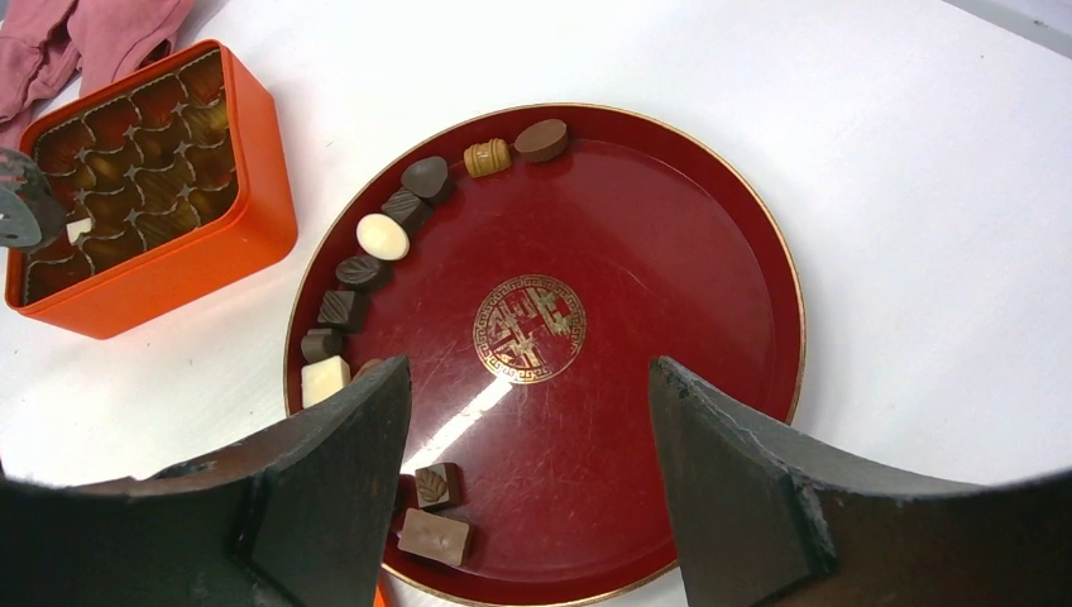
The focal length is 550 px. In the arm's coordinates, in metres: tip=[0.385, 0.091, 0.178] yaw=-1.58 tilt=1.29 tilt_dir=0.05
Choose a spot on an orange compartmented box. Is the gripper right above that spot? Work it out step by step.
Orange compartmented box: pixel (158, 154)
Spot straight below the gripper: (587, 450)
Offset right in the picture ≈ -0.325 m
Offset up in the picture ≈ 0.229 m
Picture right, in the arm's axes = (cos(yaw), sin(yaw)) = (cos(-1.58), sin(-1.58)) = (-0.009, -1.000)
Picture up, in the arm's axes = (-sin(yaw), cos(yaw)) = (1.000, -0.009)
Move = offset right · picture right + offset up · picture up = -0.325 · (-0.009, -1.000) + 0.229 · (1.000, -0.009) = (0.232, 0.323) m
Target = tip + move = (0.385, 0.091) + (0.232, 0.323) = (0.617, 0.414) m
Distance to move = √(0.232² + 0.323²) = 0.398 m
Lined up (within 0.02 m)? 0.398 ≥ 0.02, so no
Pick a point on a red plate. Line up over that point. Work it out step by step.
Red plate: pixel (597, 259)
Spot straight below the gripper: (587, 450)
Offset right in the picture ≈ 0.010 m
Offset up in the picture ≈ 0.115 m
Picture right, in the arm's axes = (cos(yaw), sin(yaw)) = (cos(-1.58), sin(-1.58)) = (-0.009, -1.000)
Picture up, in the arm's axes = (-sin(yaw), cos(yaw)) = (1.000, -0.009)
Move = offset right · picture right + offset up · picture up = 0.010 · (-0.009, -1.000) + 0.115 · (1.000, -0.009) = (0.115, -0.011) m
Target = tip + move = (0.385, 0.091) + (0.115, -0.011) = (0.500, 0.080) m
Distance to move = √(0.115² + (-0.011)²) = 0.116 m
Lined up before moving (within 0.02 m)? 0.116 ≥ 0.02, so no
